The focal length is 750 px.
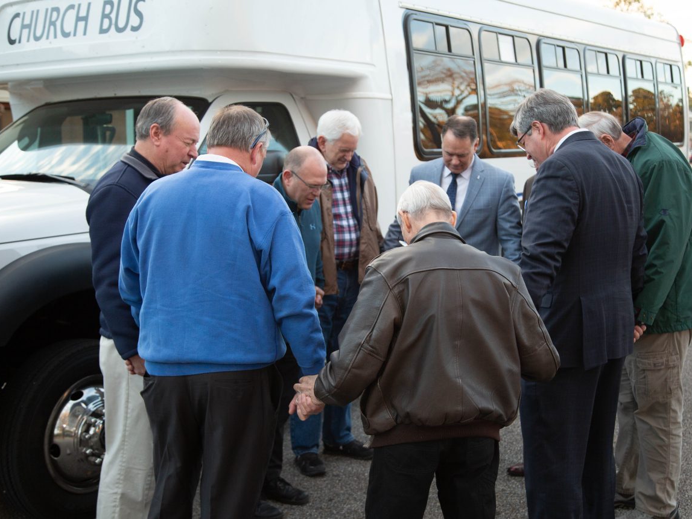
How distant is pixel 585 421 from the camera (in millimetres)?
3096

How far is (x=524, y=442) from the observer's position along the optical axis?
323cm

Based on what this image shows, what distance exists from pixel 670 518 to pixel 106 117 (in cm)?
380

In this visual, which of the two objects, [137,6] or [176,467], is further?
[137,6]

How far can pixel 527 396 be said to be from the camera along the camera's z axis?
3191mm

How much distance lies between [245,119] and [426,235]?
0.82 m

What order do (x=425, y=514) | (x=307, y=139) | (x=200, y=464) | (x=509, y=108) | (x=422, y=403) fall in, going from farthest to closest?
(x=509, y=108), (x=307, y=139), (x=425, y=514), (x=200, y=464), (x=422, y=403)

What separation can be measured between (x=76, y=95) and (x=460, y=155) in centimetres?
251

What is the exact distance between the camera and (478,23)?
6.30m

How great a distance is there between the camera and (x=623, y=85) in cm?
848

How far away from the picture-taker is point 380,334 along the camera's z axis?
93.7 inches

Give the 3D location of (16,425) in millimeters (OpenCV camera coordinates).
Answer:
(-1541, 775, 3494)

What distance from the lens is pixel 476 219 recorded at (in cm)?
426

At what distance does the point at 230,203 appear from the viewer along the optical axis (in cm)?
261

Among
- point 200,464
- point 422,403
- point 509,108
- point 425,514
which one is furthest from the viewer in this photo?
point 509,108

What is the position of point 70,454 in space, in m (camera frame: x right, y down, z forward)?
(-1.35, 0.95, 3.65)

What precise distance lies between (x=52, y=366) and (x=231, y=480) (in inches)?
55.1

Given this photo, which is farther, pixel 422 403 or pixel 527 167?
pixel 527 167

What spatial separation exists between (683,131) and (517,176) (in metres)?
4.72

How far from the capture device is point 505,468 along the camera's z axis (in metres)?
4.34

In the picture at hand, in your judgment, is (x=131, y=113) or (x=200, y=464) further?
(x=131, y=113)

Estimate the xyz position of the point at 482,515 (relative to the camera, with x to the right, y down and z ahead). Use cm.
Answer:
(47, 88, 256)

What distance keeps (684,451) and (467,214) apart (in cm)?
195
